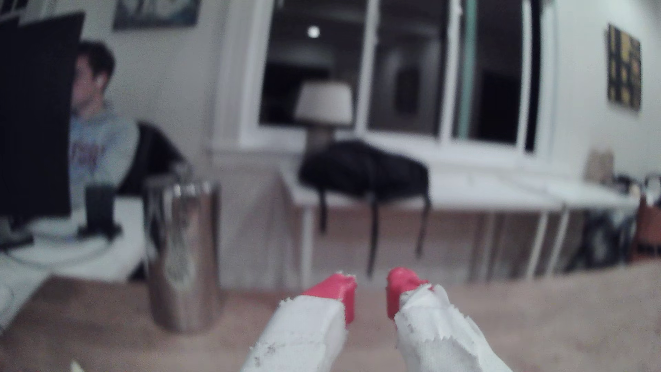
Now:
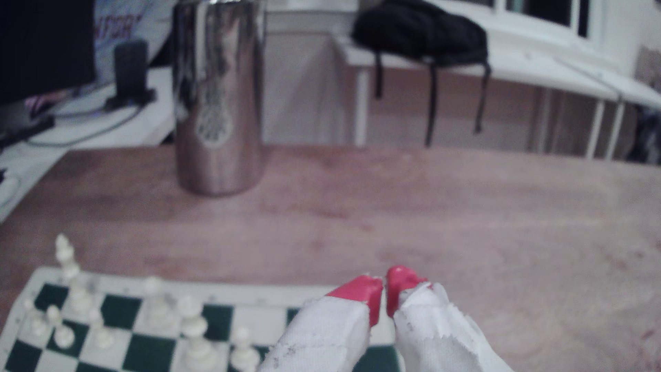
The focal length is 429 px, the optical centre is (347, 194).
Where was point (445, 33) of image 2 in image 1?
[385, 172]
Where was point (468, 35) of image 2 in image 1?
[409, 173]
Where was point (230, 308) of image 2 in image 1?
out of view
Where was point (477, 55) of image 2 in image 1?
[418, 189]
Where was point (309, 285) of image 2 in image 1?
out of view
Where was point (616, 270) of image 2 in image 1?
out of view
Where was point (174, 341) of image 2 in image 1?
out of view
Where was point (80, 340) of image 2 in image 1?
out of view
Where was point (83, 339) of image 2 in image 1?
out of view
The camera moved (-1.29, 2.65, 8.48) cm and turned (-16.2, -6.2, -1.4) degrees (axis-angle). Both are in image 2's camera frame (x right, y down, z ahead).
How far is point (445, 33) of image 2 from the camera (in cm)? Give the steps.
Same point in image 1: (385, 172)
Lens distortion: too large to triangulate
Depth by eye ≈ 82.5 cm
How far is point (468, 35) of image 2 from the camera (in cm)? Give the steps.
Same point in image 1: (409, 173)
Lens distortion: too large to triangulate
Depth by eye ≈ 83.7 cm
